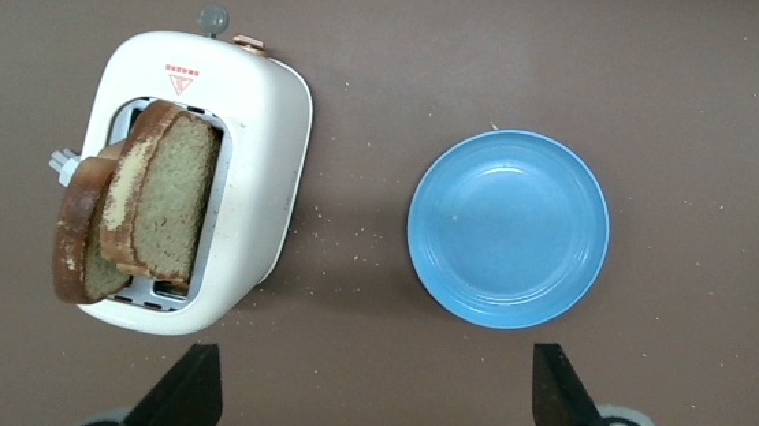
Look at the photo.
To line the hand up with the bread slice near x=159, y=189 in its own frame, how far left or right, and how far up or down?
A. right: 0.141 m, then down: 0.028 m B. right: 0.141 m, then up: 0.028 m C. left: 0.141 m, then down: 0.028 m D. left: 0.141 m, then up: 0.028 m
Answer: D
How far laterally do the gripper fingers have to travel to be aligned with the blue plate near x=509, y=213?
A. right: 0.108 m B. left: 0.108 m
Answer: A
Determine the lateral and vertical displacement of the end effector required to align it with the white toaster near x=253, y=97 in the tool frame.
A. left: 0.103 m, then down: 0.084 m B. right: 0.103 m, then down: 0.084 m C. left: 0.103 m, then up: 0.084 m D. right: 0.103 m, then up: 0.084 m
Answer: C
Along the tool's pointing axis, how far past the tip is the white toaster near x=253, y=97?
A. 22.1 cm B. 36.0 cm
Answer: A
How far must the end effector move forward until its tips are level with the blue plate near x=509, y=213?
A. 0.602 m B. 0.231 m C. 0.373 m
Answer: C
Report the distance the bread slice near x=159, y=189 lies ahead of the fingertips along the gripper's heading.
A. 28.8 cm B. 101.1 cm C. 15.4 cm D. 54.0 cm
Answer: C
